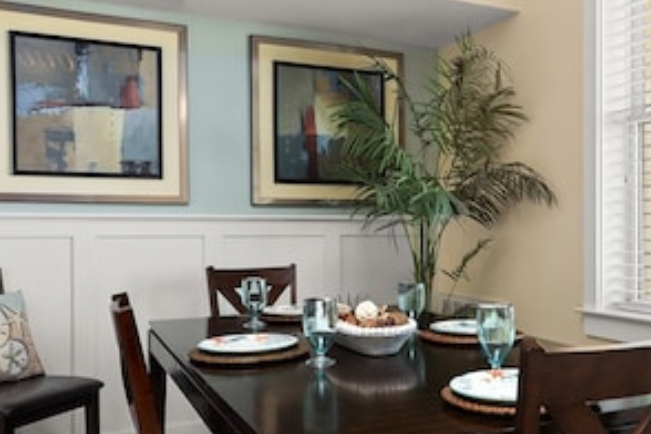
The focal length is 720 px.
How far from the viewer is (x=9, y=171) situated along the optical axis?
3.50 m

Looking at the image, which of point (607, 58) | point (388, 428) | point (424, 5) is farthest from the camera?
point (424, 5)

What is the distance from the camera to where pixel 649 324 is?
267cm

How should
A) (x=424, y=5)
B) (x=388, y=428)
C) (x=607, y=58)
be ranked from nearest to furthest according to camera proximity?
1. (x=388, y=428)
2. (x=607, y=58)
3. (x=424, y=5)

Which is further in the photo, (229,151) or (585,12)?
(229,151)

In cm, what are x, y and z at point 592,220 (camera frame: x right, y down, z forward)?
(116, 1, 299)

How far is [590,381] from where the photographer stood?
44.0 inches

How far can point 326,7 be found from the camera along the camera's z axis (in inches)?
141

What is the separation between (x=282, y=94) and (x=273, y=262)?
0.89m

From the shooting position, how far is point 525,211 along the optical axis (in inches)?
137

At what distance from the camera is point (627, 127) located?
293 cm

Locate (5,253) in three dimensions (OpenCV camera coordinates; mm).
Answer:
(-1387, 164, 3493)

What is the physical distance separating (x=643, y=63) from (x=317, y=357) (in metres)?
1.90

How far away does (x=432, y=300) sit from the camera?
3.95m

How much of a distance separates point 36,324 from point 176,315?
0.60 metres

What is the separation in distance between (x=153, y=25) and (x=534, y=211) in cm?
206

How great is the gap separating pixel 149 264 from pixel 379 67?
59.6 inches

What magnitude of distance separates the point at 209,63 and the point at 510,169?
161 centimetres

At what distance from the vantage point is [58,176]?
358 centimetres

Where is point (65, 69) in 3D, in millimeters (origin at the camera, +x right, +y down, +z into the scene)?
(-1168, -678, 3591)

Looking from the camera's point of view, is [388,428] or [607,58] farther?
[607,58]

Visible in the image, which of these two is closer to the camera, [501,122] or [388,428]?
[388,428]

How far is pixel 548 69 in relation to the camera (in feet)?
10.9
